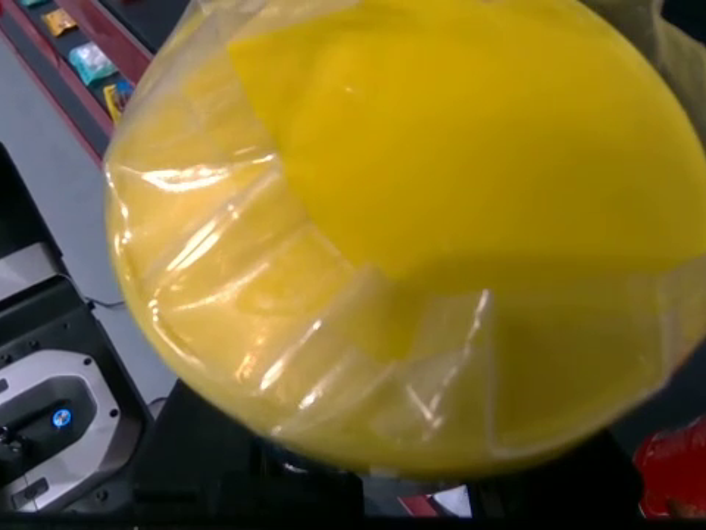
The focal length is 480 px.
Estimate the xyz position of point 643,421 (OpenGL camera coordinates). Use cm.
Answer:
(15.5, -8.4, -27.2)

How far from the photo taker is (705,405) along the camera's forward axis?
0.274 m

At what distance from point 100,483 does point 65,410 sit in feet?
0.261

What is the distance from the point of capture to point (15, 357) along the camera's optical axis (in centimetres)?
44.4

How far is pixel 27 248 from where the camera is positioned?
19.05 inches

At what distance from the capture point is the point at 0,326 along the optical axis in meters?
0.448

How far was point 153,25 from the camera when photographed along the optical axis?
1.525ft

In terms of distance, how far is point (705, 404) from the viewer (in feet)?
0.902

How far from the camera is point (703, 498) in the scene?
203mm

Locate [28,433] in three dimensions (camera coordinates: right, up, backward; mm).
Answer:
(-293, -152, -415)

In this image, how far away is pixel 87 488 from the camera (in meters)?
0.392

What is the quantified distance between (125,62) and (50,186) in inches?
53.55

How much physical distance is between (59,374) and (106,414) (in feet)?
0.201

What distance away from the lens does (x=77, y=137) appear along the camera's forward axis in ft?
5.309

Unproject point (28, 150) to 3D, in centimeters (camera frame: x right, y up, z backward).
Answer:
(-115.5, 40.6, -163.9)

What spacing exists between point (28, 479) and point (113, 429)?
7.4 centimetres
